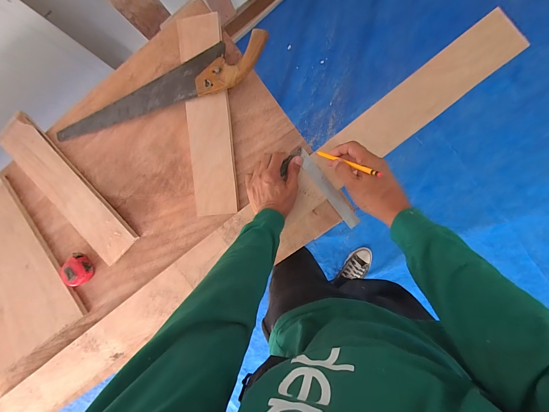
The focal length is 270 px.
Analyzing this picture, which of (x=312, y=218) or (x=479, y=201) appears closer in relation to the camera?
(x=312, y=218)

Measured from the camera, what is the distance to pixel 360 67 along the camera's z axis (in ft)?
4.001

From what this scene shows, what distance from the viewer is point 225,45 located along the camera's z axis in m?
0.606

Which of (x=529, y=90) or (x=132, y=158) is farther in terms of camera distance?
(x=529, y=90)

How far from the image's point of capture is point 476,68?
0.527 metres

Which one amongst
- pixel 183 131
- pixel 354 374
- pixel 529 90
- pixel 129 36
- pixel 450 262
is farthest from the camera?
pixel 529 90

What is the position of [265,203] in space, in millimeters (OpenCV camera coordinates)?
(-19, -5, 551)

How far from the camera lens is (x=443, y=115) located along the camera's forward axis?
1176mm

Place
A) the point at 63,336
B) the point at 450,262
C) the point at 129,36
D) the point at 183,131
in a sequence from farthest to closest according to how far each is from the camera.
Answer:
the point at 129,36
the point at 63,336
the point at 183,131
the point at 450,262

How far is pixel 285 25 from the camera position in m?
1.269

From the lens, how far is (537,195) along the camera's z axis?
1158 millimetres

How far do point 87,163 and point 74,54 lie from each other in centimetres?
42.8

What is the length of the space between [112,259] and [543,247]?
160.1 centimetres

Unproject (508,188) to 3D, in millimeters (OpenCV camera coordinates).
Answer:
(1007, -74, 1171)

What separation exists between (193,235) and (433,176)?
1.084m

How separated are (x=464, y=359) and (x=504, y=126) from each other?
4.111 feet

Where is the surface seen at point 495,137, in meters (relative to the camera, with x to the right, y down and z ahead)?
(0.949, -0.294, 1.171)

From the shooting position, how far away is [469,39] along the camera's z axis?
1.707 feet

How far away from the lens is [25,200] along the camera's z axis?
683 millimetres

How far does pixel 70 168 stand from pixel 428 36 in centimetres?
142.3

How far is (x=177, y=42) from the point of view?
62.0 cm

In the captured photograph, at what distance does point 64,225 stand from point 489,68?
1003 millimetres

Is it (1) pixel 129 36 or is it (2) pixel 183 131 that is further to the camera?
(1) pixel 129 36
